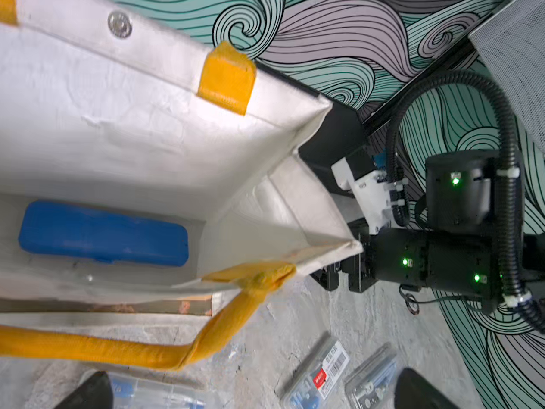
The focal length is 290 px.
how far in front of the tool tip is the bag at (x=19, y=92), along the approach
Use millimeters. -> about 122 millimeters
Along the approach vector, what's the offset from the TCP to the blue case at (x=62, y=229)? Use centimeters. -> about 17.7 centimeters
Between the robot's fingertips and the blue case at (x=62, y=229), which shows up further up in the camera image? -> the blue case at (x=62, y=229)
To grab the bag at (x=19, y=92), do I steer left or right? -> left
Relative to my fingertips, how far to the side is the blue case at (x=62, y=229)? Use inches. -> left 7.1 inches
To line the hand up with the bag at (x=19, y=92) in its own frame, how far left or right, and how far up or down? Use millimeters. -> left 139 millimeters, up 71 millimeters
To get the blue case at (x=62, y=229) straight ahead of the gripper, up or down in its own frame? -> down
